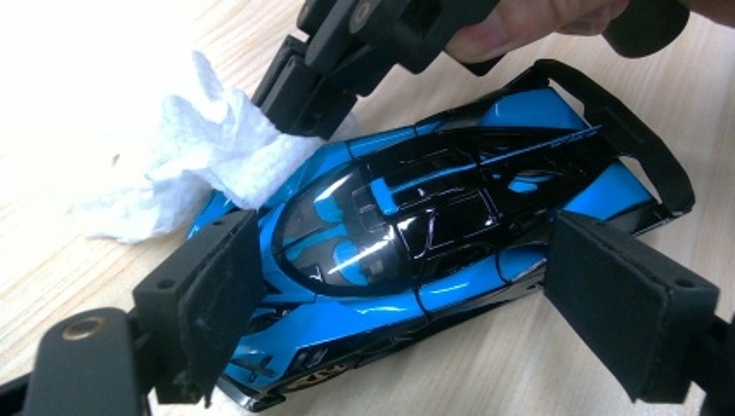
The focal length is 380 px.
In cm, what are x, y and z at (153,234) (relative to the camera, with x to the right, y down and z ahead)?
(-7.0, 0.9, 12.1)

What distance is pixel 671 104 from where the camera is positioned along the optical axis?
0.563 feet

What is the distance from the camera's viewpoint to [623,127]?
103 mm

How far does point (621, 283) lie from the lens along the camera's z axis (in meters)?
0.066

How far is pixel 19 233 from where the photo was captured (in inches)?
5.12

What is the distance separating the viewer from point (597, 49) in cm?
19.2

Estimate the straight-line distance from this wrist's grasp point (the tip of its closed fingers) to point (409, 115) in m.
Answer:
0.070

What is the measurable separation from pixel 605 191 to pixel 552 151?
0.017m

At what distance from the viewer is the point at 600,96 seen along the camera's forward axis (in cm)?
10.7

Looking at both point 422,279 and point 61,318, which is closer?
point 422,279

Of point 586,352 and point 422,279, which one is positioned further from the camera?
point 586,352

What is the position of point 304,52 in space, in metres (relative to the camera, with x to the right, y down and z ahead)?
(-0.020, -0.048, 0.116)

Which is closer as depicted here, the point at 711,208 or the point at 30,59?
the point at 711,208

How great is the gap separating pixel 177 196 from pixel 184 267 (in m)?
0.050

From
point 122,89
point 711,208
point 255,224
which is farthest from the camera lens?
point 122,89

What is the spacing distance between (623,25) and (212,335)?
15.7 cm

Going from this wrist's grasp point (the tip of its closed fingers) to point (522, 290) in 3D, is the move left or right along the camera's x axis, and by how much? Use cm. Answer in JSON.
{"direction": "right", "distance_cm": 3.2}

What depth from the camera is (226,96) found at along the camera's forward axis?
0.114 meters

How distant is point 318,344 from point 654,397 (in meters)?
0.062

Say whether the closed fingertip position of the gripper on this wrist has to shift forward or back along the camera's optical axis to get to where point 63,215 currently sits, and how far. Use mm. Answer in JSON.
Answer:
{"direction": "forward", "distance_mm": 21}

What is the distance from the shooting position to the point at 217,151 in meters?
0.107

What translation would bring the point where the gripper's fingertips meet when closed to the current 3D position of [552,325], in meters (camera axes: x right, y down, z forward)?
(0.048, 0.029, 0.003)

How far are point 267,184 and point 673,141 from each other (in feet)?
0.557

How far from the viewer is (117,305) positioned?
117 millimetres

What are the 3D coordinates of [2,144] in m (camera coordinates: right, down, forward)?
(-0.147, -0.026, 0.151)

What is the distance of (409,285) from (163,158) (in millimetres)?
78

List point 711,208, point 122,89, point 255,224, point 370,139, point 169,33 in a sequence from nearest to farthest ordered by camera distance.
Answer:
point 255,224, point 370,139, point 711,208, point 122,89, point 169,33
